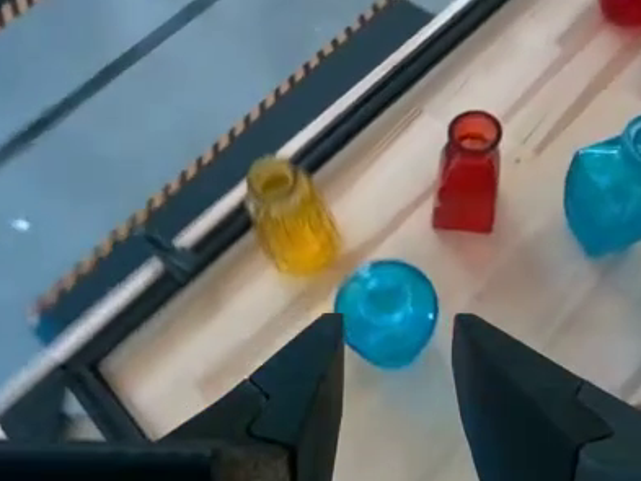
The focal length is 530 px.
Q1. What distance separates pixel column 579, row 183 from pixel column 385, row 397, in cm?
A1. 21.3

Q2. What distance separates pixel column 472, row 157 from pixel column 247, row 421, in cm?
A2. 34.1

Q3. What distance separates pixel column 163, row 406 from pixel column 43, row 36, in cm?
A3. 196.0

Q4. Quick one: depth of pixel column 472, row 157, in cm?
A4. 37.2

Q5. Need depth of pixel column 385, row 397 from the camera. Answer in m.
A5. 0.401

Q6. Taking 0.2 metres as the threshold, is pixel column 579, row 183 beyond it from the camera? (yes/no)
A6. Yes

